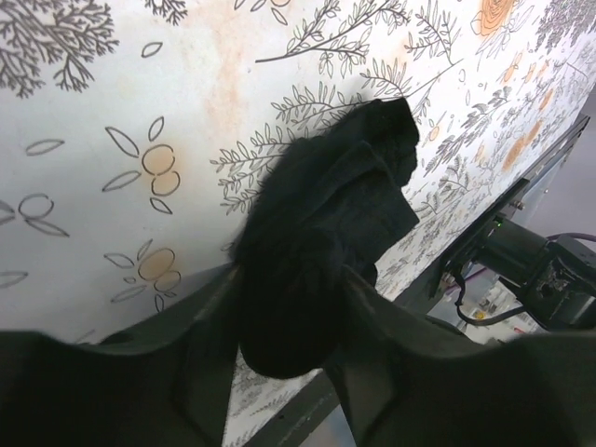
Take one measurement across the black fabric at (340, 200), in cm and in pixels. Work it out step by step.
Physical size ≈ 12.2 cm
Edges: (242, 351), (406, 102)
Size in the image = √((406 - 242)² + (351 - 102)²) = 298 px
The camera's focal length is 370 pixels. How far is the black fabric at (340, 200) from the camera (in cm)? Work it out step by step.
Depth = focal length × physical size / size in the image = 370 × 12.2 / 298 = 15.1 cm
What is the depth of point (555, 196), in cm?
64.4
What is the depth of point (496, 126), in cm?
28.5
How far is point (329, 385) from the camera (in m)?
0.33
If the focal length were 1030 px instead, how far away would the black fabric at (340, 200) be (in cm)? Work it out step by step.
Depth = focal length × physical size / size in the image = 1030 × 12.2 / 298 = 42.2 cm
